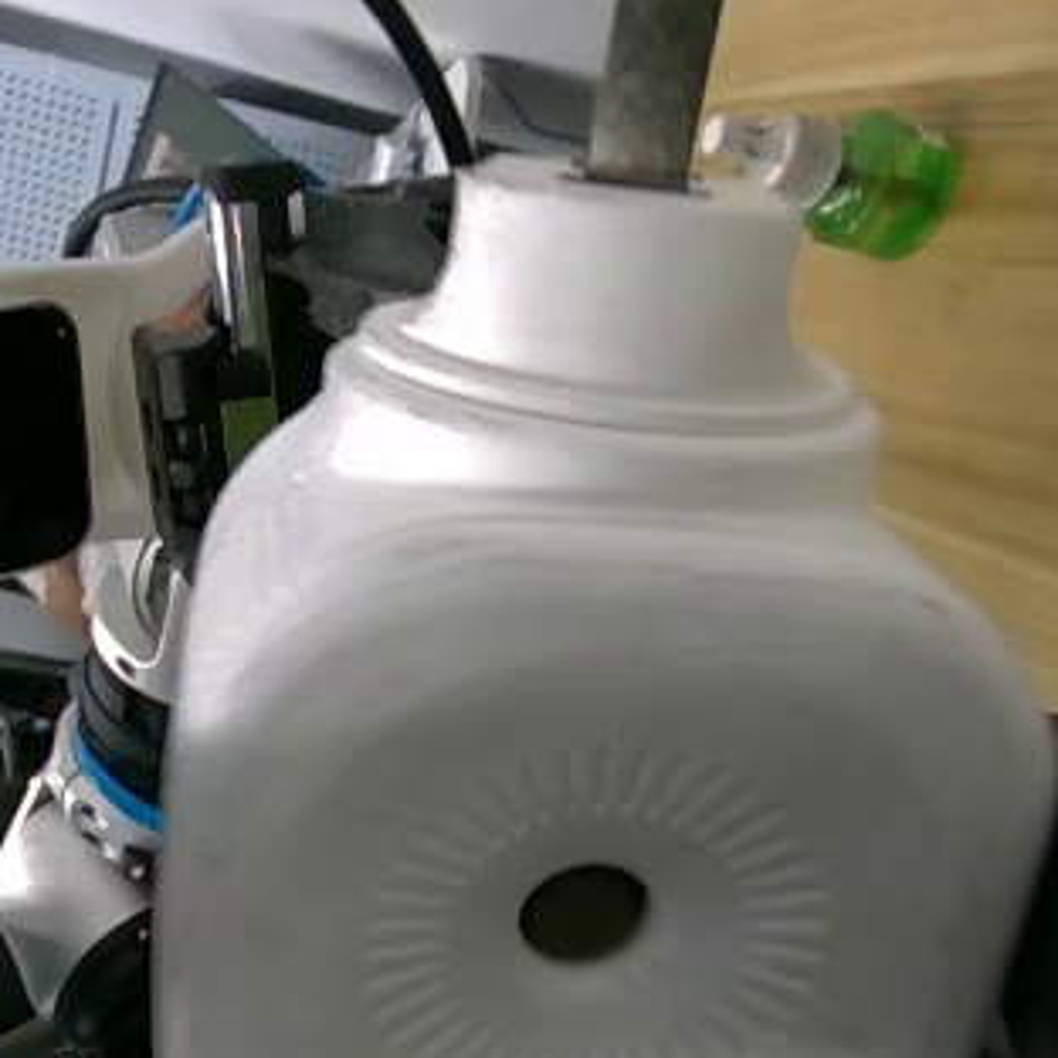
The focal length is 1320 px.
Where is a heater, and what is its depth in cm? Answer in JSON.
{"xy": [588, 856], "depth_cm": 8.1}
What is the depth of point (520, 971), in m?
0.09
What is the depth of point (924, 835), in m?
0.08
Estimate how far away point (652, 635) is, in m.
0.07
